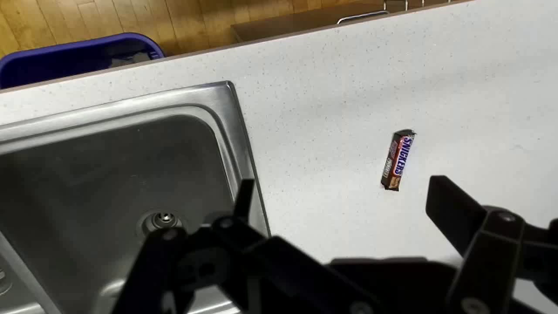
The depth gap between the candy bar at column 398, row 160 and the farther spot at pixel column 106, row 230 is 10.9cm.
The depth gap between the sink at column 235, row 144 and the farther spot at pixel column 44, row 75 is 27.2cm.
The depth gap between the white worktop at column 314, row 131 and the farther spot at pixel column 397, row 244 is 16.0cm.
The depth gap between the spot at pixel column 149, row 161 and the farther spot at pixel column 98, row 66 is 18.4cm.
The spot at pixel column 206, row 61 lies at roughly 45.0cm from the camera.
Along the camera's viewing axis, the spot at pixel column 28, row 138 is 44.7cm out.
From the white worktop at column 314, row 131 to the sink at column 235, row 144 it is 13.3cm.
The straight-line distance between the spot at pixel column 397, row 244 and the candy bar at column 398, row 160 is 22.9cm.
